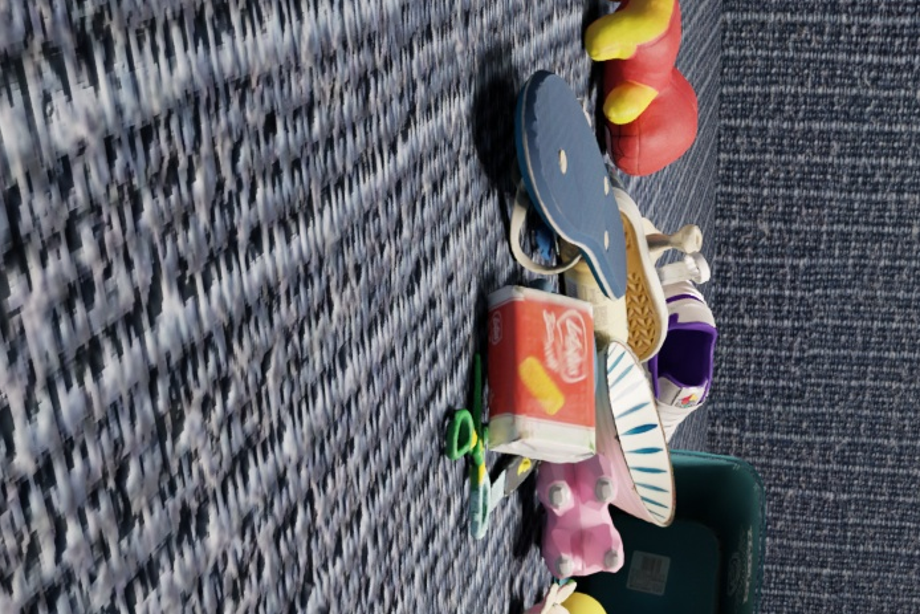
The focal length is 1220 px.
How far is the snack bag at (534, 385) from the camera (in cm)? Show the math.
Opposite edges: (541, 290), (541, 461)
Real size across the line of sight ≈ 11.8 cm
Apparent size = 461 - 290 = 171 px
Distance = focal length · real size / apparent size = 1220 · 11.8 / 171 = 84.2 cm
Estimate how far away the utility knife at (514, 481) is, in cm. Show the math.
Opposite edges: (533, 461), (495, 502)
Real size across the line of sight ≈ 4.4 cm
Apparent size = √((533 - 495)² + (502 - 461)²) = 56 px
Distance = focal length · real size / apparent size = 1220 · 4.4 / 56 = 95.9 cm
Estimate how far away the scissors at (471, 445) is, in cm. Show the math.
Opposite edges: (474, 357), (486, 532)
Real size across the line of sight ≈ 11.8 cm
Apparent size = √((486 - 474)² + (532 - 357)²) = 175 px
Distance = focal length · real size / apparent size = 1220 · 11.8 / 175 = 82.3 cm
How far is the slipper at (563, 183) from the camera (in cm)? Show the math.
Opposite edges: (533, 74), (617, 299)
Real size across the line of sight ≈ 18.1 cm
Apparent size = √((617 - 533)² + (299 - 74)²) = 240 px
Distance = focal length · real size / apparent size = 1220 · 18.1 / 240 = 92.0 cm
